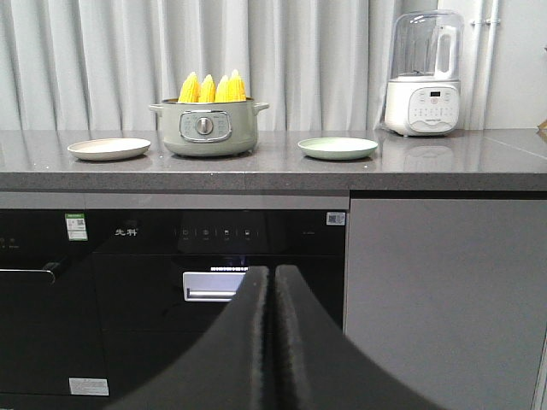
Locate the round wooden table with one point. not in frame
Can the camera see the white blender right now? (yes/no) yes
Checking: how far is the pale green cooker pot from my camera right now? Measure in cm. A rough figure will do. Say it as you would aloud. ninety-eight centimetres
